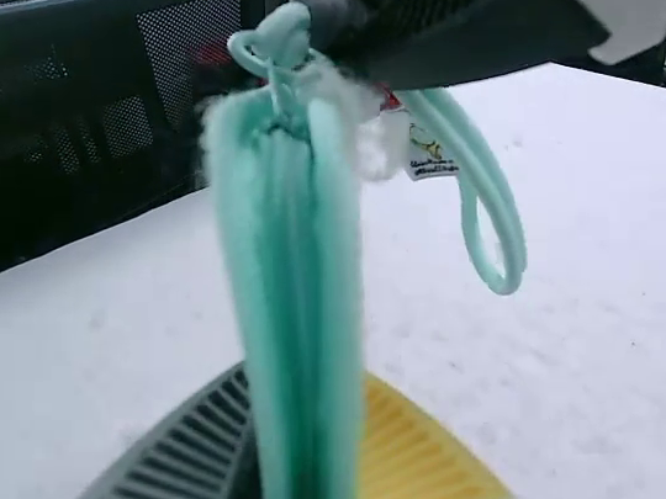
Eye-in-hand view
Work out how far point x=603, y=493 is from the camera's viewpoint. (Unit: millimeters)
262 mm from the camera.

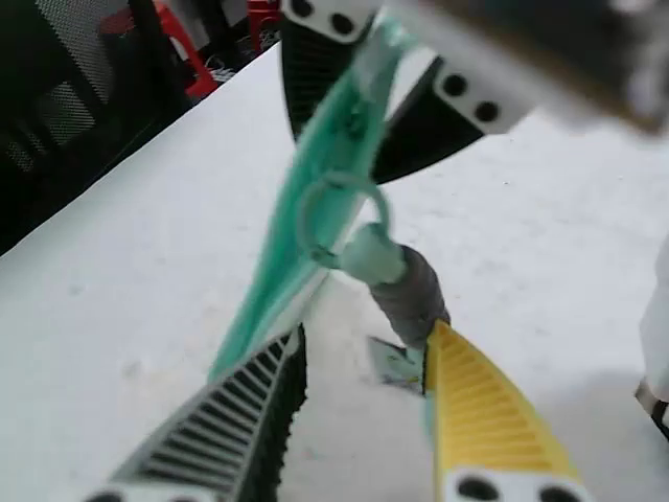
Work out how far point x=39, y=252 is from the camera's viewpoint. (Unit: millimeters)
438 mm from the camera.

